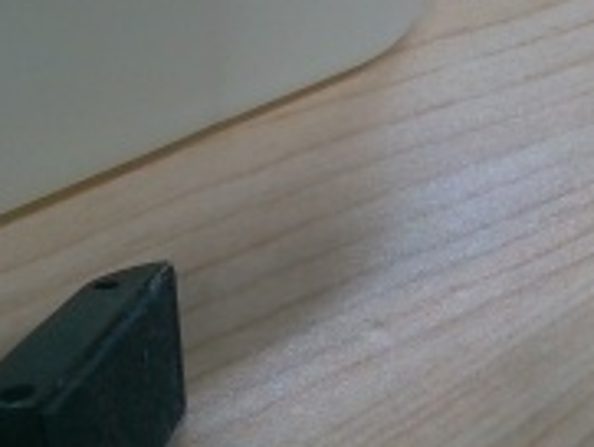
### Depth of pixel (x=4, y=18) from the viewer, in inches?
The depth is 3.3 inches.

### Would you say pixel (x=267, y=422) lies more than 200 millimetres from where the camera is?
no

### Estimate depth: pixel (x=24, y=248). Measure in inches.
4.6 inches from the camera.

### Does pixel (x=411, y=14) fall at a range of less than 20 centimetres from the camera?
yes

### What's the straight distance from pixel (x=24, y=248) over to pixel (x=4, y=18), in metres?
Just about 0.043 metres.

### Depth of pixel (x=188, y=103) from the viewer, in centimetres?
11.5 centimetres.

